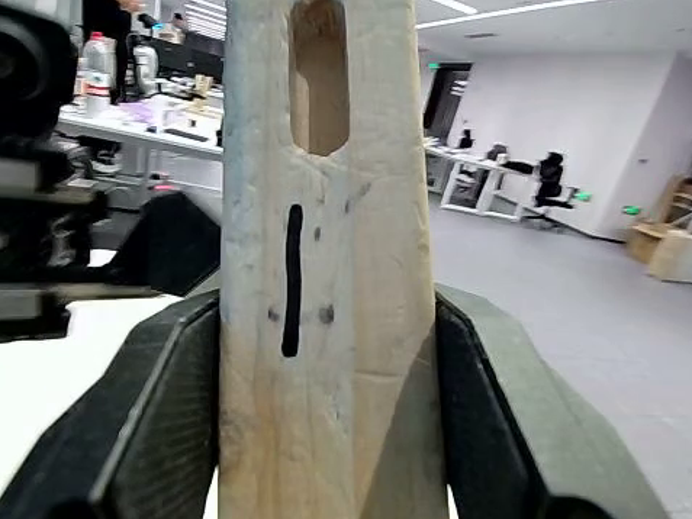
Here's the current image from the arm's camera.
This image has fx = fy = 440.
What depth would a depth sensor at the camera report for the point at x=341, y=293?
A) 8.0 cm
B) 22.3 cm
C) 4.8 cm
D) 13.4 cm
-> A)
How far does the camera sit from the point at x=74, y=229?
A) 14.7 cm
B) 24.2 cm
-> A)
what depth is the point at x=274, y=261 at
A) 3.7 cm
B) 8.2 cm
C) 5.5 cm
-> B)
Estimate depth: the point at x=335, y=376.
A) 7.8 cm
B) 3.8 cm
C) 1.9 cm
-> A)
